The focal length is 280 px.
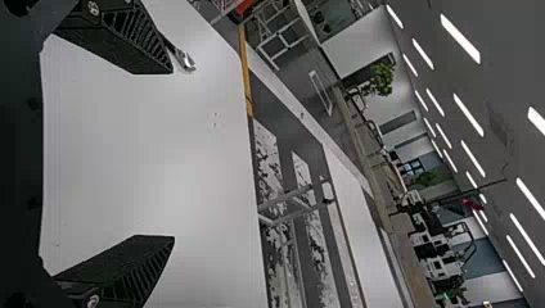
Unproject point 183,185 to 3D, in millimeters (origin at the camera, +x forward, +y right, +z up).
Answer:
(500, -168, -59)

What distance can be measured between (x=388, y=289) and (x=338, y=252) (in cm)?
174.9

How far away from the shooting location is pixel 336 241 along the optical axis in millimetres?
3150

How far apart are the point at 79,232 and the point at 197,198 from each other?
21.1 cm

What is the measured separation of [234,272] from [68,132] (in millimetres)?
349

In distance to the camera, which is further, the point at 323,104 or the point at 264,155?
the point at 323,104

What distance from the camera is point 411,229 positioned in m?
5.95

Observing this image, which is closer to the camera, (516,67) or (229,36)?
(229,36)

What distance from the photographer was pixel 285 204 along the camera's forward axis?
253.4 cm

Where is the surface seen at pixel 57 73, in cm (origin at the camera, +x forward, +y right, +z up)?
(38.8, -30.8, 11.1)

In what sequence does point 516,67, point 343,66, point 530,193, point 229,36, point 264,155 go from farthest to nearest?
point 343,66, point 530,193, point 516,67, point 229,36, point 264,155

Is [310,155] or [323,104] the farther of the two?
[323,104]

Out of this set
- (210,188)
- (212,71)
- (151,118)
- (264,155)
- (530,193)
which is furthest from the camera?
(530,193)

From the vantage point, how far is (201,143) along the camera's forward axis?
600mm

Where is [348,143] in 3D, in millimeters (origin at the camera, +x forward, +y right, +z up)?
(6765, 1744, 236)

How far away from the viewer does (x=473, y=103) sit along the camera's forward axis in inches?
221.93

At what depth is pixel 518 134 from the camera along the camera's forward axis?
14.340ft

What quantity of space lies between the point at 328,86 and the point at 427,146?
477.0 centimetres

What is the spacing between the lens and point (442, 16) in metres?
4.97

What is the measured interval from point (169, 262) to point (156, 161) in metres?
0.17

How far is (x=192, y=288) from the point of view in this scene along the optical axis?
422 mm

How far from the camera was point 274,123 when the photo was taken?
310.4cm

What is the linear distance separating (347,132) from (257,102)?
476.2cm
